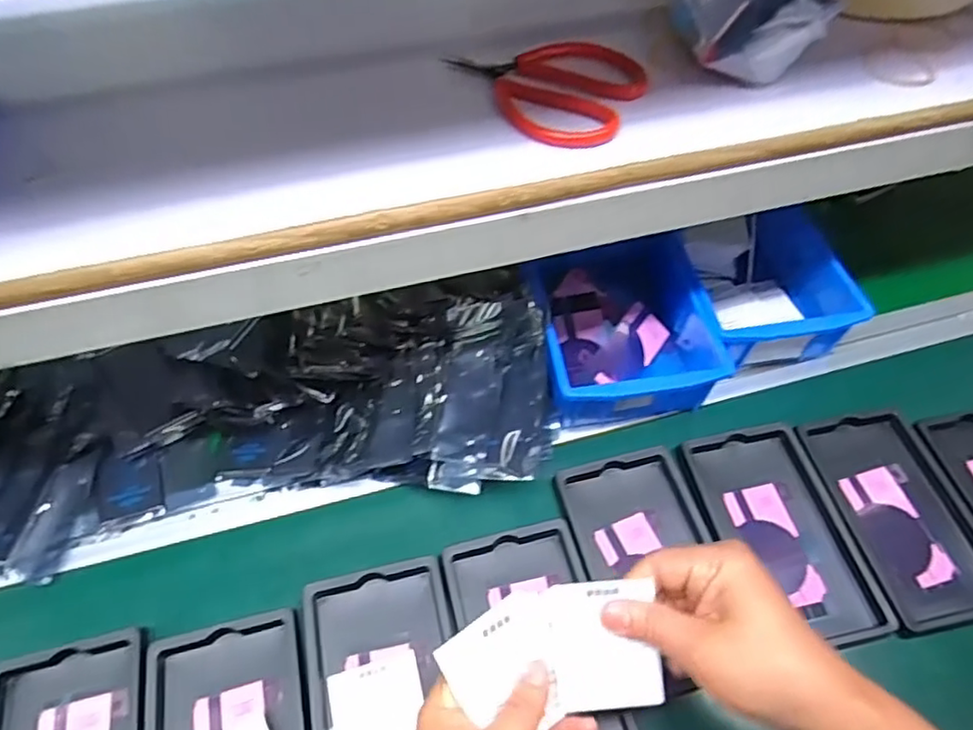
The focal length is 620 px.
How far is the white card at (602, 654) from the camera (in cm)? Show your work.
Edges: (596, 581), (609, 711)
Real size across the view ≈ 7.2 cm
Size in the image = √((609 - 596)² + (711 - 581)²) = 131 px
Distance = focal length × real size / size in the image = 620 × 7.2 / 131 = 34.1 cm
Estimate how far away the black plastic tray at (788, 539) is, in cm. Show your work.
Edges: (726, 432), (844, 645)
Real size across the view ≈ 17.8 cm
Size in the image = √((844 - 726)² + (645 - 432)²) = 244 px
Distance = focal length × real size / size in the image = 620 × 17.8 / 244 = 45.2 cm
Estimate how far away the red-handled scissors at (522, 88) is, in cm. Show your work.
Edges: (442, 60), (647, 89)
Real size across the view ≈ 12.6 cm
Size in the image = √((647 - 442)² + (89 - 60)²) = 207 px
Distance = focal length × real size / size in the image = 620 × 12.6 / 207 = 37.7 cm
